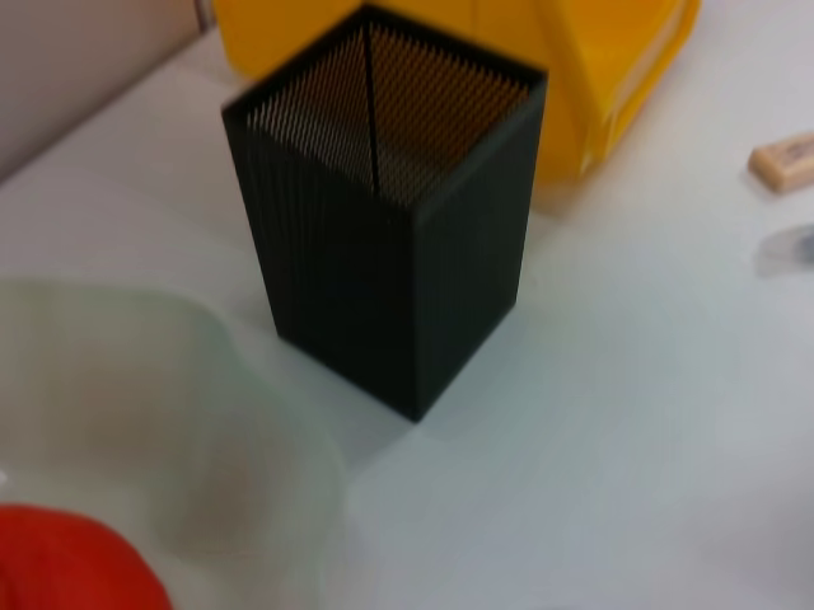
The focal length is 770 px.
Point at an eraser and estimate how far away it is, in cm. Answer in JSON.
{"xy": [786, 163], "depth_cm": 35.1}
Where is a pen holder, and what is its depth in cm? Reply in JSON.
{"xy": [407, 254], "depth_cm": 21.7}
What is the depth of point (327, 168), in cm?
21.3
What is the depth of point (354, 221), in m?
0.223
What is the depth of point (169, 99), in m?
0.412
